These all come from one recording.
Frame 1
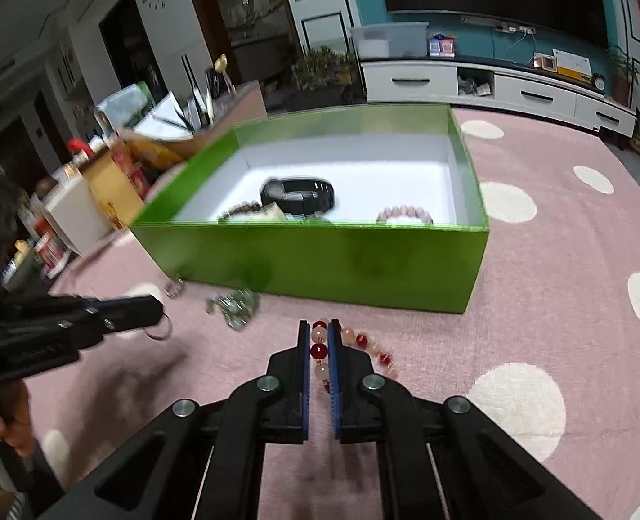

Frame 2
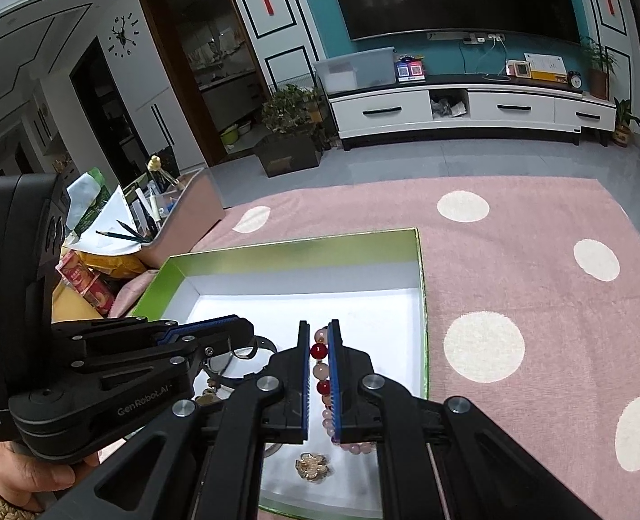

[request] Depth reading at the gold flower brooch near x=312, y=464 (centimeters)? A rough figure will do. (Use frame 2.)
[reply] 15 cm
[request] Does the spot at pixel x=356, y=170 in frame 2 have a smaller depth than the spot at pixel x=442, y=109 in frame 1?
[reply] No
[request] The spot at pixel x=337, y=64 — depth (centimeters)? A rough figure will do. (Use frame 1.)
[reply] 157 cm
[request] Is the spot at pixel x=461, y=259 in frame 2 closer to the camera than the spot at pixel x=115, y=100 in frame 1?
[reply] Yes
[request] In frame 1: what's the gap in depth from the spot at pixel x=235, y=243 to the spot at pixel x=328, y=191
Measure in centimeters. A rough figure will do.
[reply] 8 cm
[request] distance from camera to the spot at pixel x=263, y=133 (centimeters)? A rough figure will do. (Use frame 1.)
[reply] 33 cm
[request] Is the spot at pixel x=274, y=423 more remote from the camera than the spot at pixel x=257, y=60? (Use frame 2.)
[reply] No
